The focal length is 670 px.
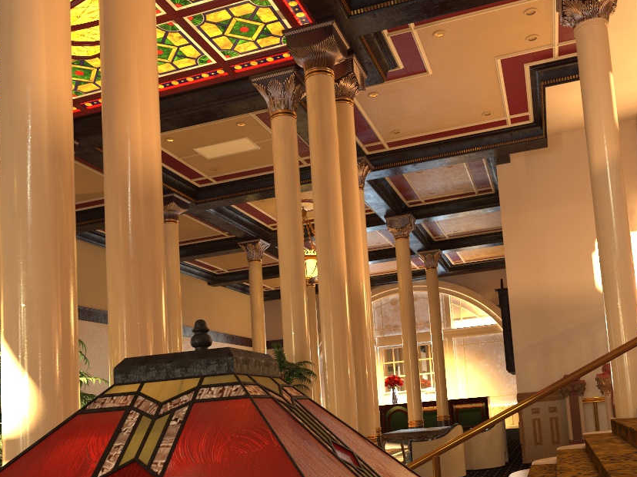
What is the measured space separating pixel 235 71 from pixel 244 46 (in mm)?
674

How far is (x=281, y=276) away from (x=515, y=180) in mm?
6392

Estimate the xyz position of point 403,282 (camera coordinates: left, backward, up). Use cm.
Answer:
(-206, -1610, -106)

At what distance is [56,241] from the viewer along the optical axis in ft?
11.0

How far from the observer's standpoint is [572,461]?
18.6 ft

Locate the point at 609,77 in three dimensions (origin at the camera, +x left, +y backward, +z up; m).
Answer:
(-3.21, -7.66, 1.77)

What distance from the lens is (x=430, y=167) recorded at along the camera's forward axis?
13466mm

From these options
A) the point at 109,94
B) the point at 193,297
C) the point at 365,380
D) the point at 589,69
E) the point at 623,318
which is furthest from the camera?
the point at 193,297

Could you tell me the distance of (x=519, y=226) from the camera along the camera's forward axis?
13132mm

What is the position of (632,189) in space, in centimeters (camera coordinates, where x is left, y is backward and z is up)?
(-588, -1258, 92)

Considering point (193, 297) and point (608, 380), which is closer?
point (608, 380)

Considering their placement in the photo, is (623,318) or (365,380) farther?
(365,380)

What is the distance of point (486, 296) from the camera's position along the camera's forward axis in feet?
78.8

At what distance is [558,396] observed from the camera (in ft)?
39.7

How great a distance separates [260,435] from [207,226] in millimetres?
17252

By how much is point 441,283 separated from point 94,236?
12576 mm

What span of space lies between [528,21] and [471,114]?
2774mm

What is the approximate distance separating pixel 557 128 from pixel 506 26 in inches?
169

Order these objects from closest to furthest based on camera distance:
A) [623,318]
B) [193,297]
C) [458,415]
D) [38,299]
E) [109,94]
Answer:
[38,299] < [109,94] < [623,318] < [458,415] < [193,297]

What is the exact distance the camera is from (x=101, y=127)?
11.0 metres

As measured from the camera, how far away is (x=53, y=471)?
39cm

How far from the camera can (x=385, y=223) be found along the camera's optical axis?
1704 cm

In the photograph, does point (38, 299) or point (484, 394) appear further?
point (484, 394)
